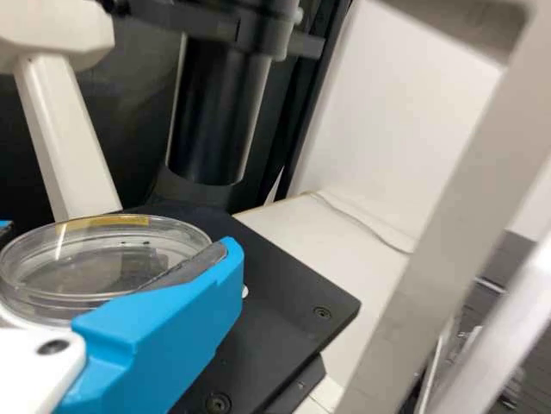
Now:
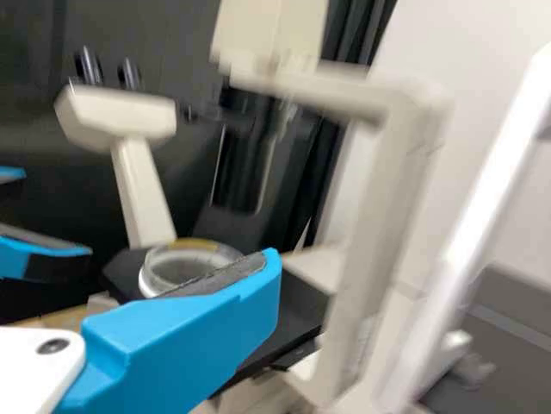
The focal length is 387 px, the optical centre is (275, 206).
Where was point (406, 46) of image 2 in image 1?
out of view
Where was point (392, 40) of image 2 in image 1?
out of view
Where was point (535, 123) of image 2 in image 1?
out of view
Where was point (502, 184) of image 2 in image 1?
out of view
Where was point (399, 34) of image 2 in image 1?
out of view
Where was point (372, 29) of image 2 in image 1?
out of view
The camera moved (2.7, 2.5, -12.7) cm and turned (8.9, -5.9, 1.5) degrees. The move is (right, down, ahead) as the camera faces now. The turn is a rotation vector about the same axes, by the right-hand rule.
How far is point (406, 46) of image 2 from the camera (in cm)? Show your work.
In image 1: out of view, so can't triangulate
Estimated depth ≈ 96.0 cm
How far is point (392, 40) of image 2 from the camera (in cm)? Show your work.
In image 1: out of view, so can't triangulate
Estimated depth ≈ 98.1 cm
